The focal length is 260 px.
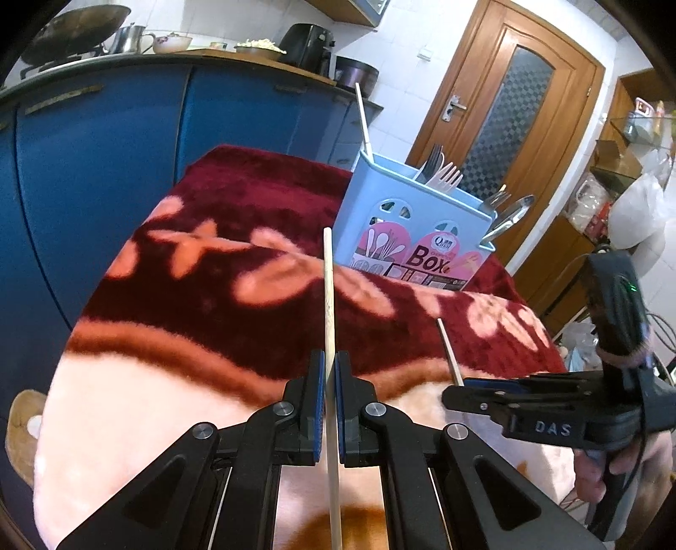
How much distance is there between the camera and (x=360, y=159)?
231 mm

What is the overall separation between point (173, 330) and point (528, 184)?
1666 mm

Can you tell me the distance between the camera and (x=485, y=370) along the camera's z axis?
0.698 feet

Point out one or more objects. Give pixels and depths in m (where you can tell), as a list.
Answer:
- stick (362, 119)
- box (406, 220): 0.229 m
- wooden chopstick (328, 288)
- blanket (211, 296): 0.177 m

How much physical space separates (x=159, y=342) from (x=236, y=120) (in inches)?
25.75

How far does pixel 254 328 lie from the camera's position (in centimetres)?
17.1

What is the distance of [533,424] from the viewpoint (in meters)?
0.09

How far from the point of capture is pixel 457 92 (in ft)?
3.32

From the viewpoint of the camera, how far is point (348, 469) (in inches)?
4.81

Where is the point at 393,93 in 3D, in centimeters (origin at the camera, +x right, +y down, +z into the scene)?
(35.4, -114.3, 117.5)

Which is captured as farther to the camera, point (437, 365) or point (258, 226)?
point (258, 226)

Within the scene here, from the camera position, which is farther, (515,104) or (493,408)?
(515,104)

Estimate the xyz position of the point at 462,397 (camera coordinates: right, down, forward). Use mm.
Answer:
(92, 76, 158)

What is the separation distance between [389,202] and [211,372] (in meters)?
0.19

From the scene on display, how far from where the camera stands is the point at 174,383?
12.4cm

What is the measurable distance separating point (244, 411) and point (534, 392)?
0.21 meters

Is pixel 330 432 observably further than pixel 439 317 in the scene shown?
No

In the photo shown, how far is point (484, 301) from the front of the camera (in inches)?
12.05
